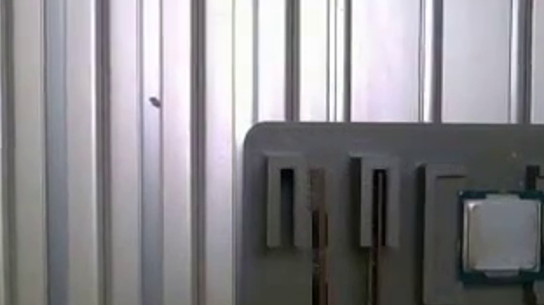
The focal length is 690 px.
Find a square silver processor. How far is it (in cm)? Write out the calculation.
Pixel: (501, 229)
Edges: (502, 194), (502, 276)
Size in pixels = 276 − 194 = 82 px
Real size ≈ 3.3 cm
Distance from the camera = focal length × real size ÷ size in pixels = 690 × 3.3 ÷ 82 = 27.8 cm
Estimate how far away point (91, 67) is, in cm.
28.8
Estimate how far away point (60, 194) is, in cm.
28.9
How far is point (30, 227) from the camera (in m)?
0.29
